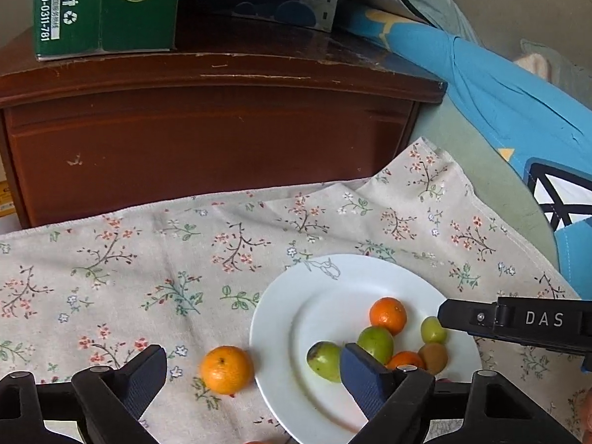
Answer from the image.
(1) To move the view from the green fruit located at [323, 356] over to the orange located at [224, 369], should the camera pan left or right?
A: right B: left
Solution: B: left
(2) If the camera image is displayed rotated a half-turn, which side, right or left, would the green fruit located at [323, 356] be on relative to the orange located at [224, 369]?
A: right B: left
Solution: B: left
